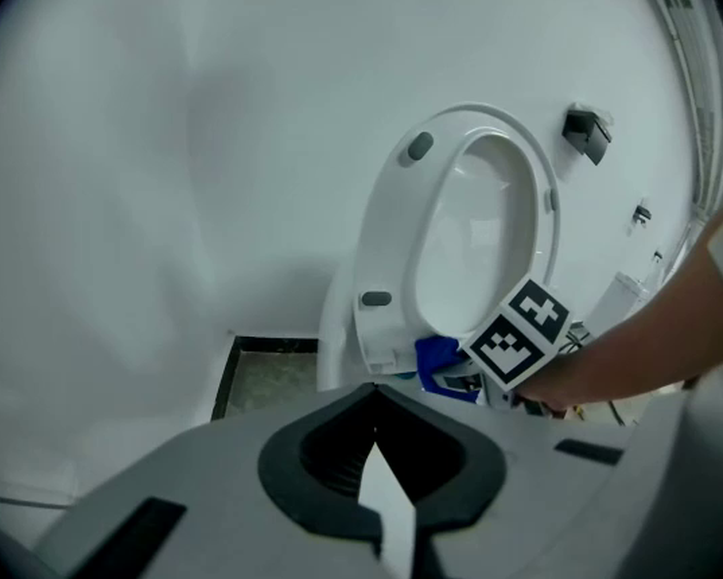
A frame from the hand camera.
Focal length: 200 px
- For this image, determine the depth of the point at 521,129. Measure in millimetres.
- Its depth is about 192 millimetres.
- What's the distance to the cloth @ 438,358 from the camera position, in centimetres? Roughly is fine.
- Maybe 28 centimetres.
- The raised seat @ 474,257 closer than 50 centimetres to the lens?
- Yes.
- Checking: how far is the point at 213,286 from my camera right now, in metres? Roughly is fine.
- Maybe 0.56 metres.
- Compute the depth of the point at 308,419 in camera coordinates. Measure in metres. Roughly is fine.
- Around 0.07 metres.
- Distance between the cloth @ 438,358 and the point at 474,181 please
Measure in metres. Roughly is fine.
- 0.26 metres or so.
